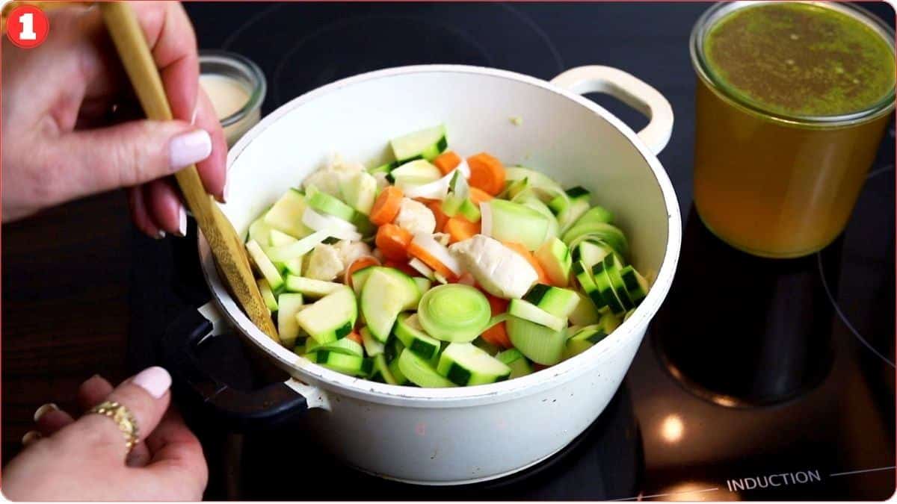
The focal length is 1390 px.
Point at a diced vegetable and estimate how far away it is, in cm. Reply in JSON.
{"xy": [470, 365], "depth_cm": 62.5}
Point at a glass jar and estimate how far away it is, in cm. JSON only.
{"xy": [232, 90], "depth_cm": 84.5}
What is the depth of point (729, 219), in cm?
75.7
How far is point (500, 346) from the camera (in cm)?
66.4
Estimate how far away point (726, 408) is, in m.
0.703
